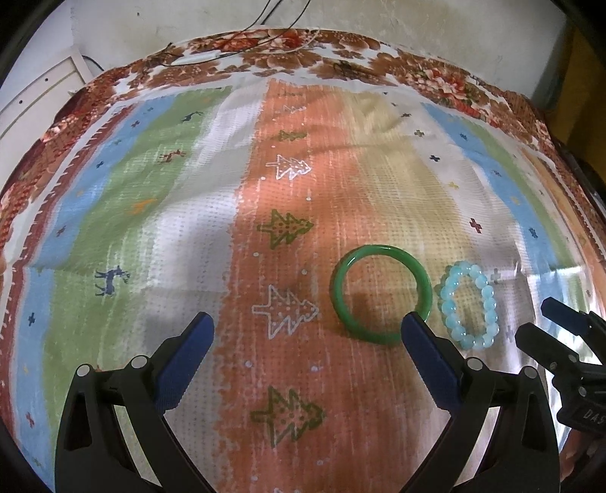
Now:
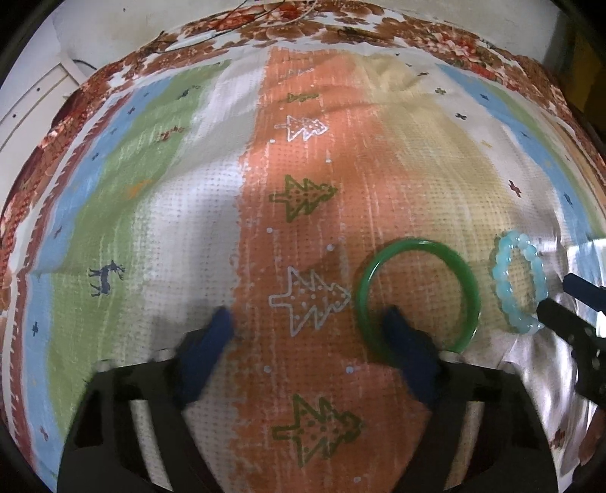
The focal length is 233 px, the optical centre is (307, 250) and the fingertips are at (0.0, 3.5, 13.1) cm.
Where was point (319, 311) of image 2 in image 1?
[292, 321]
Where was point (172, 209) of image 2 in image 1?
[175, 229]
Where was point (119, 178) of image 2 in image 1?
[125, 192]
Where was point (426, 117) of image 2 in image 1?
[400, 160]
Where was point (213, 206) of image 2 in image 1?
[210, 230]
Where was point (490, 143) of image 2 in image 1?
[457, 184]
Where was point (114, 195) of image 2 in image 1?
[120, 207]
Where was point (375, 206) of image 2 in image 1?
[343, 241]
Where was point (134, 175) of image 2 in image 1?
[139, 192]
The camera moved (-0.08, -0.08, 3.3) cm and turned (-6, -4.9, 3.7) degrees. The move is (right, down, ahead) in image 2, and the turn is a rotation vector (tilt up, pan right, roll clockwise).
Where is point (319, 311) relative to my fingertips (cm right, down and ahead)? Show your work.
In image 1: (292, 321)
Lens distortion: too large to triangulate
Estimated depth ≈ 11.3 cm
Right of the camera = (x − centre x) × depth / focal length = (319 − 307) × 11.3 / 233 = 0.6 cm
Down from the camera = (y − centre y) × depth / focal length = (311 − 250) × 11.3 / 233 = 3.0 cm
From the fingertips = (right, down, depth) − fingertips = (0.6, 3.0, 11.3) − (0.0, 3.5, 13.1) = (0.6, -0.5, -1.8) cm
Is that point where the fingertips would close? yes
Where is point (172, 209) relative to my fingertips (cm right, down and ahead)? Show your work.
In image 1: (175, 229)
Lens distortion: large, but it mostly cancels out here
Corrected for the turn = (175, 229) rotated by (6, 4.9, -3.7) degrees = (197, 213)
Parallax in x = 197 − 172 = 25 px
Pixels from centre = 197 − 307 = -110 px
Depth = (focal length × move right − pixels from centre × move ahead) / parallax = (233 × (-0.08) − (-110) × 3.3) / 25 = (-18.64 − (-363)) / 25 = 344.36 / 25 = 13.8 cm
Right of the camera ≈ -9.2 cm
Down from the camera ≈ -2.7 cm
From the fingertips = (right, down, depth) − fingertips = (-9.2, -2.7, 13.8) − (0.0, 3.5, 13.1) = (-9.2, -6.2, 0.7) cm
Is that point where the fingertips would close? no
